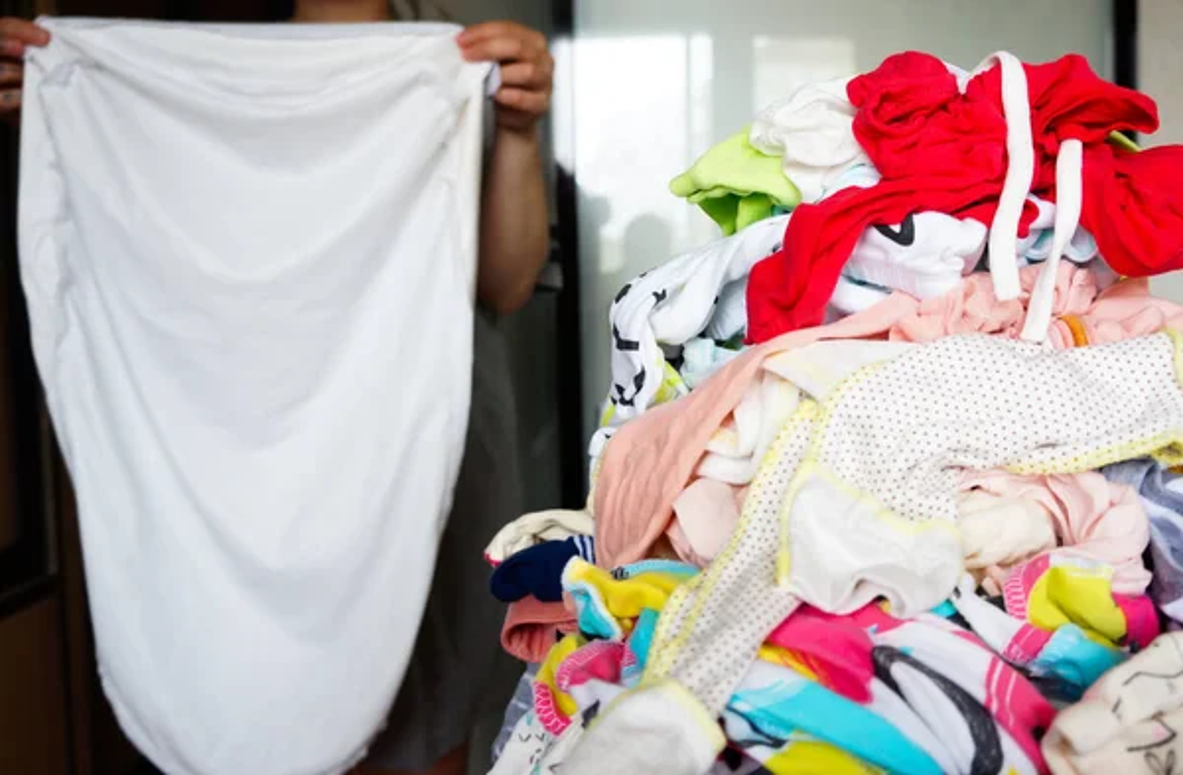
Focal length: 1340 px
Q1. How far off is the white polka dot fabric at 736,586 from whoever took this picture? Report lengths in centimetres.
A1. About 78.1cm from the camera.

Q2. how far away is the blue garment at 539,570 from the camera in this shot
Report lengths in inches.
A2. I'd estimate 36.3in.

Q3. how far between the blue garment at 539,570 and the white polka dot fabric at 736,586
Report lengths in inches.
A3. Around 7.4in.

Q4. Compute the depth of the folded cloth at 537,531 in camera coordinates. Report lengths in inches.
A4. Its depth is about 39.9in.

